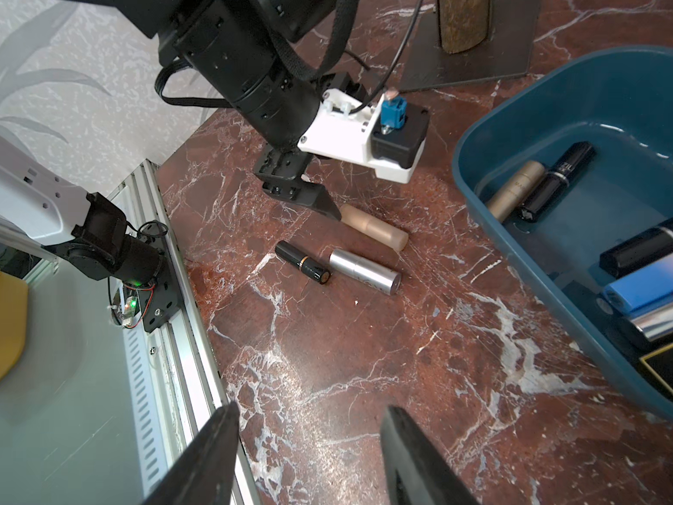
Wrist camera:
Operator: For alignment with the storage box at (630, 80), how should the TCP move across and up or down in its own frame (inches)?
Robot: Right by 10.1 inches, up by 3.9 inches.
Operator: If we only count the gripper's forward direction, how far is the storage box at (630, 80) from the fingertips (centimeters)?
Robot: ~20.5 centimeters.
